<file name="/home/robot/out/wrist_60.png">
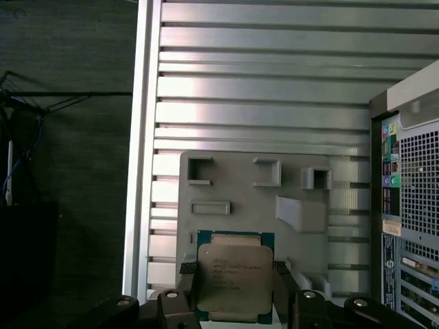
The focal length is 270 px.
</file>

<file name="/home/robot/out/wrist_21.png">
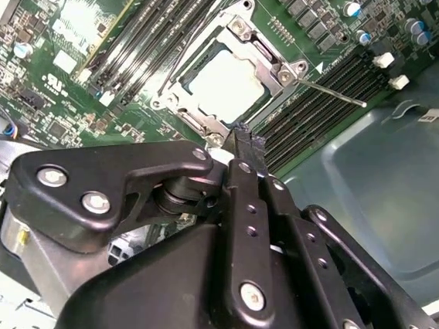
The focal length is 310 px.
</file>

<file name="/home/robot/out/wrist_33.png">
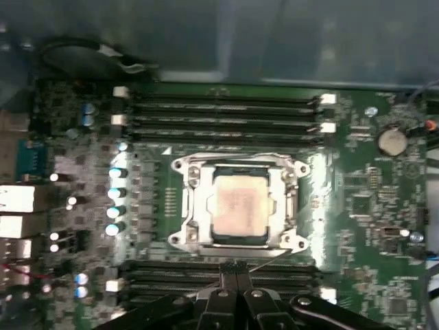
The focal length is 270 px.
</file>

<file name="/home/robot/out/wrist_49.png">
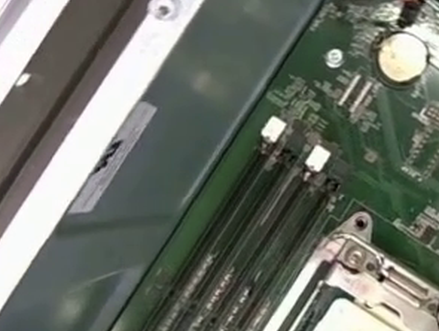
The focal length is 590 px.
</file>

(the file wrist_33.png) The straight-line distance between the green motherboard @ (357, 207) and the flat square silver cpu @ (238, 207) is 91 mm.
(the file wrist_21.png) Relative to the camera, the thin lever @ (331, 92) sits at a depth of 218 mm.
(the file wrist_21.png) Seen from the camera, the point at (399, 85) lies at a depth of 203 mm.
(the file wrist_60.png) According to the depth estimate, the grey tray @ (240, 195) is 395 mm from the camera.
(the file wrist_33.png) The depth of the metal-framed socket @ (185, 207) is 200 mm.
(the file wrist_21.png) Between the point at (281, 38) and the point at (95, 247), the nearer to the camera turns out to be the point at (95, 247).
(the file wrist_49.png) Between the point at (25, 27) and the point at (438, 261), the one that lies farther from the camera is the point at (25, 27).
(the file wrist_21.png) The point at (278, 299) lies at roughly 73 mm from the camera.
